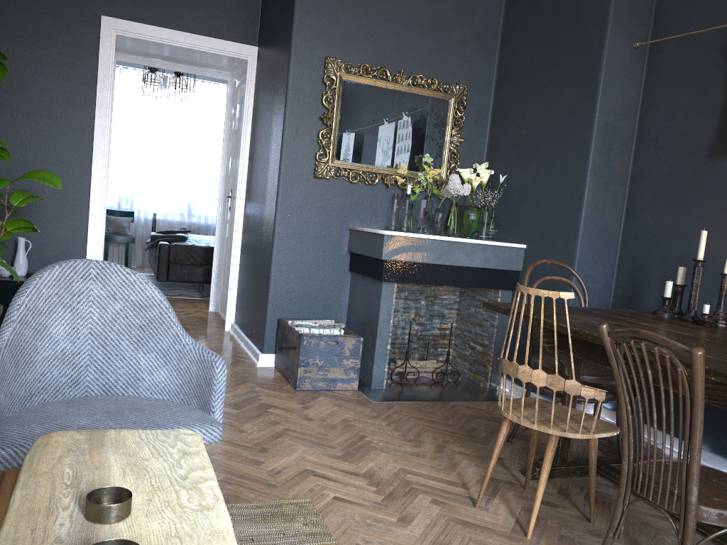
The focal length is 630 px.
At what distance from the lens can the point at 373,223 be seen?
4.30 meters

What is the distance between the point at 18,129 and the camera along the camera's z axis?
445cm

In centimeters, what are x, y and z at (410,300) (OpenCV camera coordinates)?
(33, 13, 443)

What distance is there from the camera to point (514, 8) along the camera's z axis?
170 inches

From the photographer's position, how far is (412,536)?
2.08 meters

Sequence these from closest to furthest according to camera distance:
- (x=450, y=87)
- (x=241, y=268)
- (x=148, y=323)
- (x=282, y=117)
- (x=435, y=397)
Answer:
(x=148, y=323) → (x=435, y=397) → (x=282, y=117) → (x=450, y=87) → (x=241, y=268)

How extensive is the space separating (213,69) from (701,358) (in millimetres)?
5243

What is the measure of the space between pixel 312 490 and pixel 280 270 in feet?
6.52

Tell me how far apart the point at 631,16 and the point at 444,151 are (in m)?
1.40

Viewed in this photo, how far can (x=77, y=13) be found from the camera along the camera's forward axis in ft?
14.7

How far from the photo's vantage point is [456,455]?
9.39ft

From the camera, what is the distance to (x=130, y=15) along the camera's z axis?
182 inches

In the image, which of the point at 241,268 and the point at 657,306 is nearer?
the point at 657,306

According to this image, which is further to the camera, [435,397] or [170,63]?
[170,63]

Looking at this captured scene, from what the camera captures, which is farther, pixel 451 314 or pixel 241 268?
pixel 241 268

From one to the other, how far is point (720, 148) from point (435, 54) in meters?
1.96

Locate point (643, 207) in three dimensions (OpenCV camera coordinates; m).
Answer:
(1.58, -0.42, 3.54)

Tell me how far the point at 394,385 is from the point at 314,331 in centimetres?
63

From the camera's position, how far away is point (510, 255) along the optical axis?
13.2 feet

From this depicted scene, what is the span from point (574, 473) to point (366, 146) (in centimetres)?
243

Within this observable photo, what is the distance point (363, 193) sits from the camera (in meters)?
4.24

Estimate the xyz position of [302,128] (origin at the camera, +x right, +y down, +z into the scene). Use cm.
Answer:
(-39, -99, 404)

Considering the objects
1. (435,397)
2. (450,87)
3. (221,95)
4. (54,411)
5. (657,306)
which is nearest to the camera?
(54,411)
